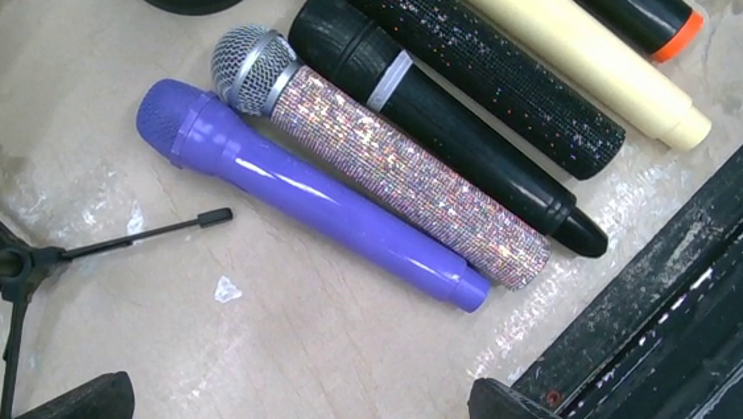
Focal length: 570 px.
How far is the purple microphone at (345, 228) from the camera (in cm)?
33.5
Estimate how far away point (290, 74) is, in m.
0.32
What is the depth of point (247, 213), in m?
0.37
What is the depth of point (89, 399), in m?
0.12
